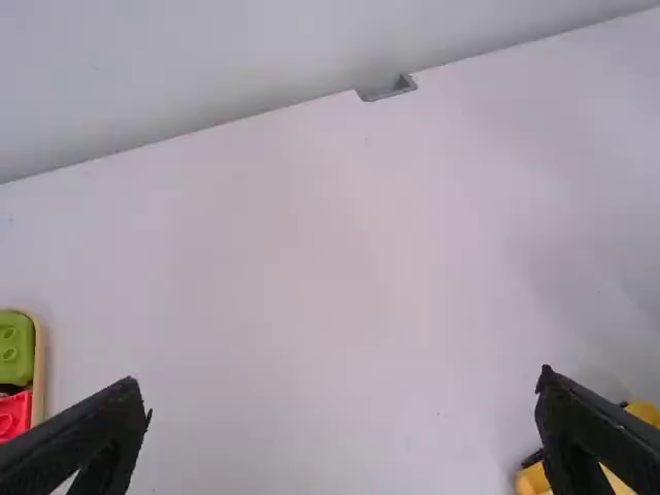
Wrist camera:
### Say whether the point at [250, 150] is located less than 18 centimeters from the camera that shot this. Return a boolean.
False

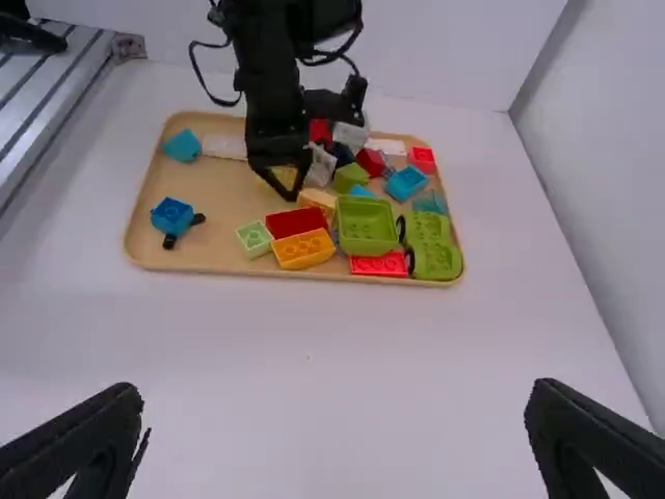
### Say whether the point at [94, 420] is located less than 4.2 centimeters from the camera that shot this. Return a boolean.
False

